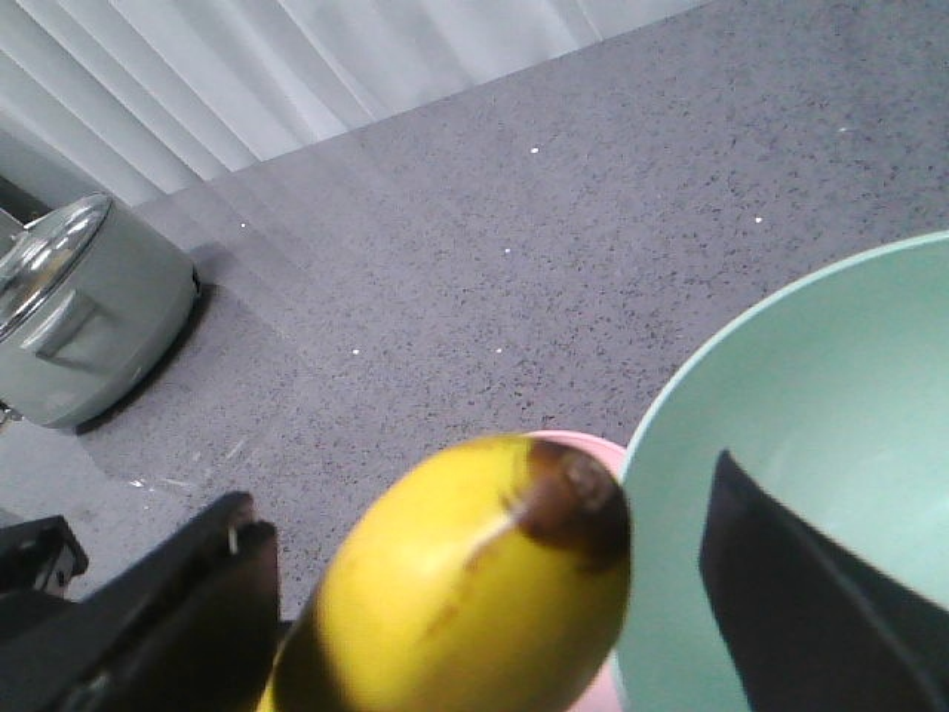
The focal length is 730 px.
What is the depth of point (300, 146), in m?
0.99
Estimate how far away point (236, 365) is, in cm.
69.7
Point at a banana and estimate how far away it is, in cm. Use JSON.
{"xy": [476, 592], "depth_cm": 8.3}
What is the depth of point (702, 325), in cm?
39.6
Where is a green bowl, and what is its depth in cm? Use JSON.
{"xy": [822, 386], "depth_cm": 26.5}
